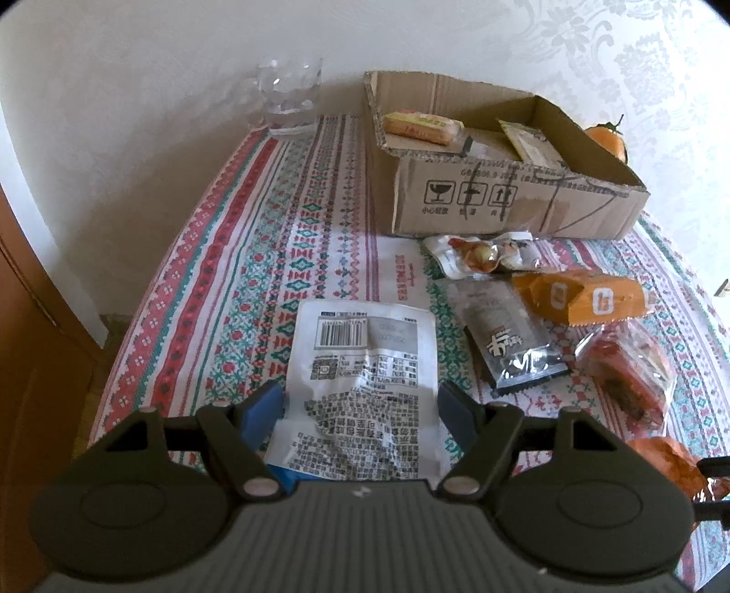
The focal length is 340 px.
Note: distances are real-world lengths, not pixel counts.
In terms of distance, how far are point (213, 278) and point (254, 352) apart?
2.88 inches

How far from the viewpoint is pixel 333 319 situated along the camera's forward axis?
0.593ft

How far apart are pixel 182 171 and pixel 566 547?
59.8 centimetres

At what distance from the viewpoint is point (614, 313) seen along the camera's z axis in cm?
15.3

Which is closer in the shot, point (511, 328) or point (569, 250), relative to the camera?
point (511, 328)

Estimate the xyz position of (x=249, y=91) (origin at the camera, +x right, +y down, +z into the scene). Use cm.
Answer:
(-15.3, -29.5, 37.9)

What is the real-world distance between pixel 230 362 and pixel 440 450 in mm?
120

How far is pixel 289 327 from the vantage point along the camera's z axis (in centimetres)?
19.6

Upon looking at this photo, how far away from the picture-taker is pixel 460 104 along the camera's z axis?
0.380 metres

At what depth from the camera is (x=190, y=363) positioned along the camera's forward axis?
176 millimetres

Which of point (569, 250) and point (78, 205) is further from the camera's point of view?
point (78, 205)

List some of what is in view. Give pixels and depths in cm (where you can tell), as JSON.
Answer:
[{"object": "white printed packet", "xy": [365, 347], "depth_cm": 16.9}, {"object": "cardboard box", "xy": [502, 201], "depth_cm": 22.4}, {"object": "yellow bar", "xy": [422, 126], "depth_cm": 32.6}, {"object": "drinking glass", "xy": [292, 101]}]

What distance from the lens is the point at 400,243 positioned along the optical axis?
0.813 ft

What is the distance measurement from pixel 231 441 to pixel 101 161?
62.0cm

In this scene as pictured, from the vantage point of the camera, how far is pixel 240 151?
35.0 cm

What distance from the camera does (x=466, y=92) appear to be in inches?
14.47

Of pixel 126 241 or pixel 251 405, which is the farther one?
pixel 126 241

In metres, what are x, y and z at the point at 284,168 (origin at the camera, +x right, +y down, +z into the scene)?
(-0.079, -0.141, 0.322)
